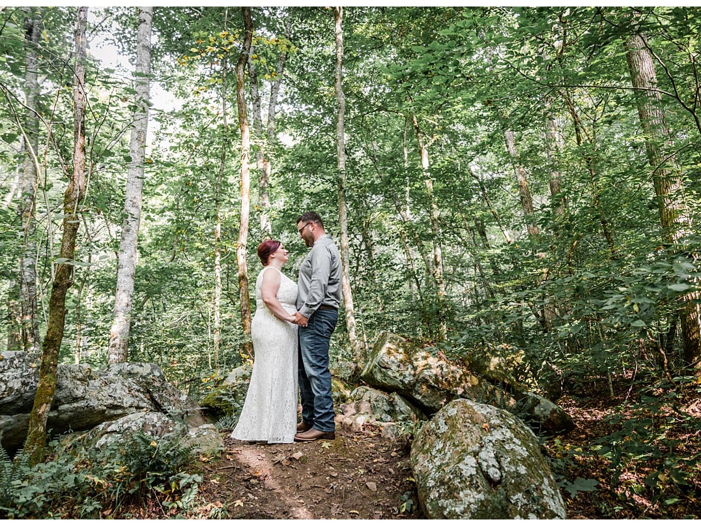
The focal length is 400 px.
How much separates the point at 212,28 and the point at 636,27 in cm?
1054

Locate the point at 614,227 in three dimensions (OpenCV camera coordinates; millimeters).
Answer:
(3906, -522, 5879)

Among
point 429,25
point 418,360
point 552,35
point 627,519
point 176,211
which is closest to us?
point 627,519

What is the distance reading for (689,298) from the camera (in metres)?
4.63

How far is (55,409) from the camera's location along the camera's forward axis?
196 inches

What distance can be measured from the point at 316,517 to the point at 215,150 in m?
10.2

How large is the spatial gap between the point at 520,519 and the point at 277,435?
2589mm

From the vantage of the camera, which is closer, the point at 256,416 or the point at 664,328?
the point at 256,416

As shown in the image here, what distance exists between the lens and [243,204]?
23.2 feet

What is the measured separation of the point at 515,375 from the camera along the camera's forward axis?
7092 mm

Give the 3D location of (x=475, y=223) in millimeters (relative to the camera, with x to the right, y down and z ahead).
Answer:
(3612, -1147, 11421)

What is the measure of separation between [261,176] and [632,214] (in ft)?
30.3

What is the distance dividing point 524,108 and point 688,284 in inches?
183

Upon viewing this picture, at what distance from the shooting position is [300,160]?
1042 centimetres

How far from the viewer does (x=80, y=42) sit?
431 centimetres

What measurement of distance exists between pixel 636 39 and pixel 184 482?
26.1 feet

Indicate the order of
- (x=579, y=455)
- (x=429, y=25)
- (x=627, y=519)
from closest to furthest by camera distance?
(x=627, y=519) → (x=579, y=455) → (x=429, y=25)

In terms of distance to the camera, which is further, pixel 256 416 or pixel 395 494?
pixel 256 416

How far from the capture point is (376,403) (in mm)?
6001

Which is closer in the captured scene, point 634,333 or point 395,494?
point 395,494

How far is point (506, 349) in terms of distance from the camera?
6.85 meters

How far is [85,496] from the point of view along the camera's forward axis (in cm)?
326

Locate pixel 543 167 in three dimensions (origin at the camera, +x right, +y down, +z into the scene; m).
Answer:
(3.95, -1.95, 8.13)
